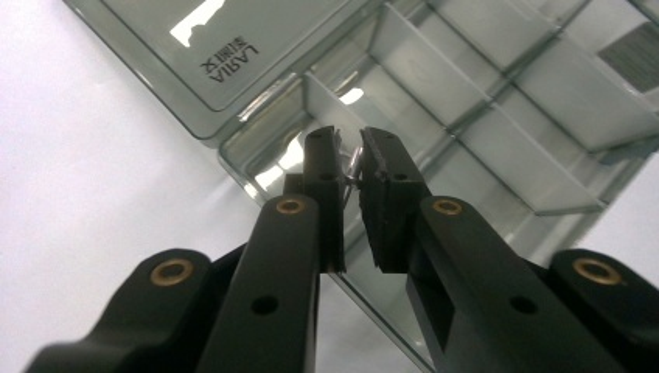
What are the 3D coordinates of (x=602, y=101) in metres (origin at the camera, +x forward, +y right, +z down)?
(0.158, 0.129, -0.040)

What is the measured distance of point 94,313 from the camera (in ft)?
0.512

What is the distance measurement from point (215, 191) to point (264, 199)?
25 mm

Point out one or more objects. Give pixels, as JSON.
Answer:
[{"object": "small shiny screw", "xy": [355, 162]}]

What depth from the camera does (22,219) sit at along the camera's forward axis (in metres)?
0.160

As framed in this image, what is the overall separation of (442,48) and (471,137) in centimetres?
5.7

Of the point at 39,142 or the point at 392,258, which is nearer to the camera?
the point at 392,258

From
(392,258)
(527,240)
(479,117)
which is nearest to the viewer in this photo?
(392,258)

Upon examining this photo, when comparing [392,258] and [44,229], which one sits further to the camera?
[44,229]

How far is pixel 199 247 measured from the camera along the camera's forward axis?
0.164 m

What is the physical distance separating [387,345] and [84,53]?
21.6 cm

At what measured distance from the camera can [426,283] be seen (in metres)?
0.082

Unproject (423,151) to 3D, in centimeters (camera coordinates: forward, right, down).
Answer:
(18.0, 5.0, -1.9)

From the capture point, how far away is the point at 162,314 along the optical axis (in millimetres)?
54

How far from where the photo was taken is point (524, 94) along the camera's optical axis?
7.47 inches

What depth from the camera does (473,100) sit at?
150mm

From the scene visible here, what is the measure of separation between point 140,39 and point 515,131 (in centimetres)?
18.3

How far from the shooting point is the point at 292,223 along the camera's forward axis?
75mm
